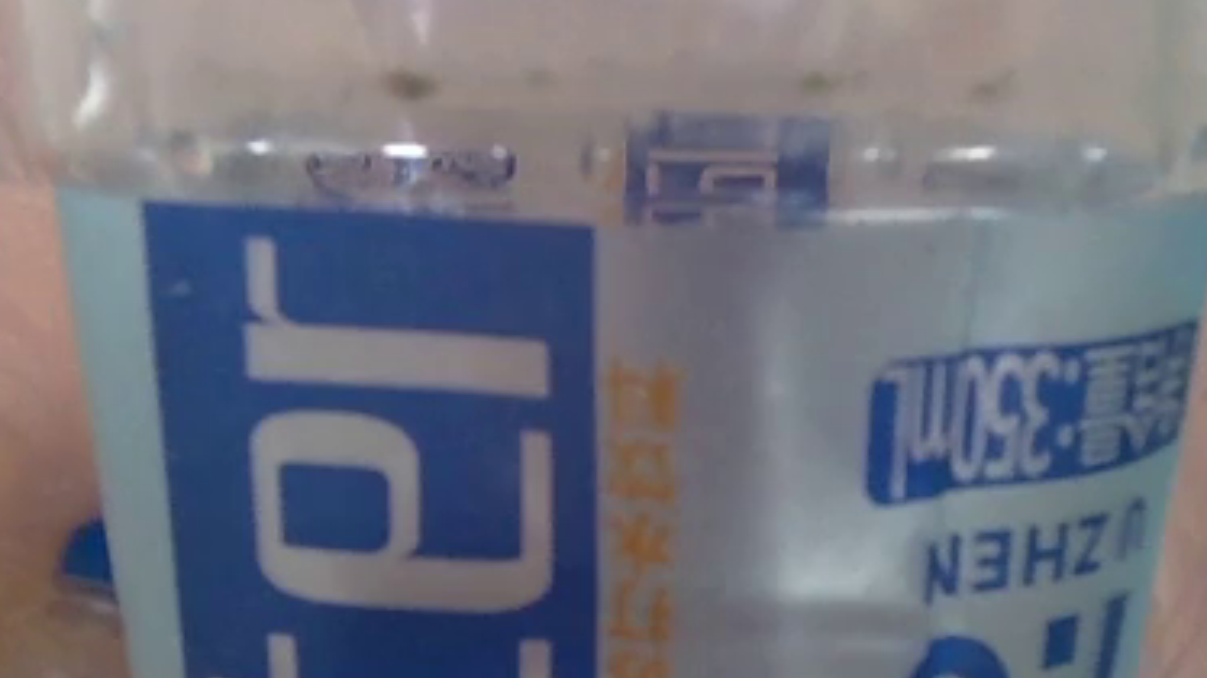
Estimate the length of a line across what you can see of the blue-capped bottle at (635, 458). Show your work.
Physical size ≈ 4.4 cm
Opposite edges: (101, 458), (1173, 458)
Size in pixels = 1173 − 101 = 1072 px
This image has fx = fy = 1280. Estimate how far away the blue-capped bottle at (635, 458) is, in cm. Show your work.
Distance from the camera = focal length × physical size / size in pixels = 1280 × 4.4 / 1072 = 5.3 cm
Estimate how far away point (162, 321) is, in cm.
4.6
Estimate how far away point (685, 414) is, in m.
0.05
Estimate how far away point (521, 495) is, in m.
0.05
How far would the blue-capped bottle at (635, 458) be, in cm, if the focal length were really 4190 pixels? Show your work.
Distance from the camera = focal length × physical size / size in pixels = 4190 × 4.4 / 1072 = 17.2 cm
